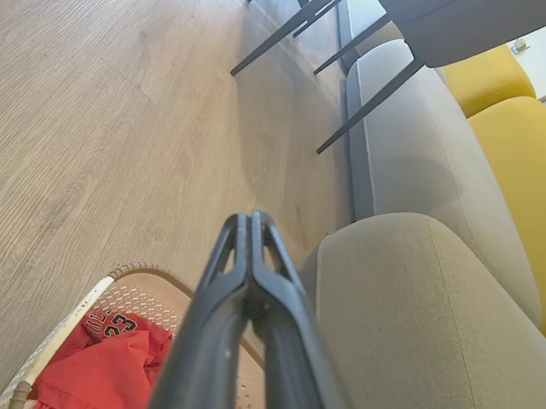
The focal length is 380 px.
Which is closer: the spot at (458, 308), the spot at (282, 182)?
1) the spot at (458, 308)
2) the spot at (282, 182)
1) the spot at (458, 308)

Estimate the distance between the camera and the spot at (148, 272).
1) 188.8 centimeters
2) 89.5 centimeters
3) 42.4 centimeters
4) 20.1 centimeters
3) 42.4 centimeters

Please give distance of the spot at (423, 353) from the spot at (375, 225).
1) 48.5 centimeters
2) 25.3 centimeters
2) 25.3 centimeters

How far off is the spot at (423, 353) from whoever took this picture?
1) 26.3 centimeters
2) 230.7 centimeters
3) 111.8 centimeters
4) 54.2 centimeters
4) 54.2 centimeters

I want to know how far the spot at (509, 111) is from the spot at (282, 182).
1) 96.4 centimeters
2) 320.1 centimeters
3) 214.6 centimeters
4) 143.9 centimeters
4) 143.9 centimeters

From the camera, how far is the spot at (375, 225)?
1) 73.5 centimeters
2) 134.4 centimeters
1) 73.5 centimeters

